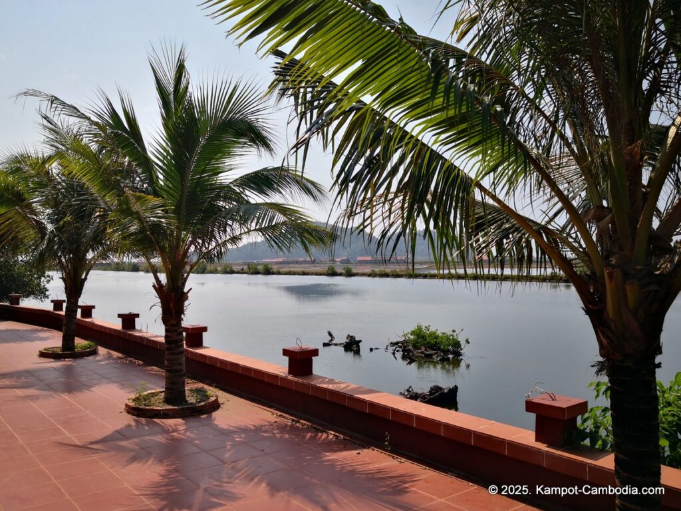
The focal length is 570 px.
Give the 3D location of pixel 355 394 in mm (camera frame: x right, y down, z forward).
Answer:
(146, 1364, 5551)

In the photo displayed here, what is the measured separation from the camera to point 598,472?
366cm

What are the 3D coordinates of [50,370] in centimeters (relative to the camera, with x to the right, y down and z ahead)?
(-464, 184, 909)

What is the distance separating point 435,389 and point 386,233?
993 centimetres

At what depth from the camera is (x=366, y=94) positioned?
285 cm

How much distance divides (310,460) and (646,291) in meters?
3.26

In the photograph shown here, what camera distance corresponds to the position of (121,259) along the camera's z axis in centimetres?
800

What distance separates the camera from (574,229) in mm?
3420

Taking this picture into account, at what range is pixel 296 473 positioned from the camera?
460 centimetres

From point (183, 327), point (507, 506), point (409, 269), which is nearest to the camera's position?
point (409, 269)

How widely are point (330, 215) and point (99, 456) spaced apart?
11.2ft

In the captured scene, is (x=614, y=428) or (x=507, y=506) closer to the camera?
(x=614, y=428)

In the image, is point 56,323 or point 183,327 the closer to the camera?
point 183,327

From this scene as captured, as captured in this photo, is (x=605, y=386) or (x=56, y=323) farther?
(x=56, y=323)

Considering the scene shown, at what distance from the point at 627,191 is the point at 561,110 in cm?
92

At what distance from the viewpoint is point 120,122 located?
6.70 meters

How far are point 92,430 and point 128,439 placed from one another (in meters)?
0.56

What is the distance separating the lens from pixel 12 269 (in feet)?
80.6

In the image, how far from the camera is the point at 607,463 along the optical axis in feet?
12.1

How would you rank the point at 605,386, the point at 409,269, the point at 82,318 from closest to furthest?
the point at 409,269
the point at 605,386
the point at 82,318

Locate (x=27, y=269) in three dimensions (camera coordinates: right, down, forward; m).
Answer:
(-6.77, 0.29, 12.27)

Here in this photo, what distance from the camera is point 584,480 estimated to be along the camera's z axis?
376 centimetres

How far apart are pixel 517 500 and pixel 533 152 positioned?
8.29ft
